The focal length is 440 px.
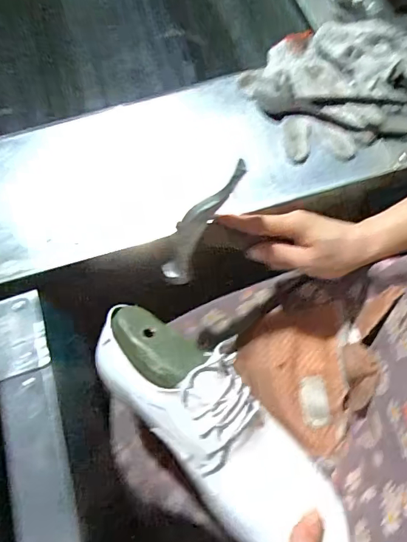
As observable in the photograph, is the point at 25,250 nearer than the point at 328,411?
No

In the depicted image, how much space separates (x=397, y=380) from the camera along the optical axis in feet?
1.027

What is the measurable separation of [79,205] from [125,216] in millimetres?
58

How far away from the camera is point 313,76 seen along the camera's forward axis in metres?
0.562

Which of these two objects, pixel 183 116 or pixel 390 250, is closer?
pixel 390 250

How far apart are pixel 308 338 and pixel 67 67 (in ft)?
1.607

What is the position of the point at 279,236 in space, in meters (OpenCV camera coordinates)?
(0.076, -0.034, 0.439)

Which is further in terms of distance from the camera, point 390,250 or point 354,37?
point 354,37

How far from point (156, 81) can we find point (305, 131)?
0.270 meters

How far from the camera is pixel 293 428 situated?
479 mm

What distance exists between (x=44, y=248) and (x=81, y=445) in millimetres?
238

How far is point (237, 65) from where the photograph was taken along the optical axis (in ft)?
2.293

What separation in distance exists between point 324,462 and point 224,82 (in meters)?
0.473

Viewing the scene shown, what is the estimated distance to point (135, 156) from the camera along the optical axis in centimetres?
57.0

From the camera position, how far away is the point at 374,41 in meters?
0.557

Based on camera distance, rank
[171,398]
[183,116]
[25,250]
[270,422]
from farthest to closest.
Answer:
[183,116] > [25,250] > [270,422] > [171,398]

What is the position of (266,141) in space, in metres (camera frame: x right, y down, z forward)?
(0.077, -0.159, 0.539)

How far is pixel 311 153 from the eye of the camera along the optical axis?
0.526 m

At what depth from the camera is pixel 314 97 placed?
551 mm

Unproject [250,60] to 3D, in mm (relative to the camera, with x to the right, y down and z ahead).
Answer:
(75, -337, 698)

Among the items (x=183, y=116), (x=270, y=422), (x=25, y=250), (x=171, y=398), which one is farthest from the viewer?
(x=183, y=116)

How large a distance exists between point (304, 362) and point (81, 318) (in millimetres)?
269

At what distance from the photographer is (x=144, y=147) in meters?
0.572
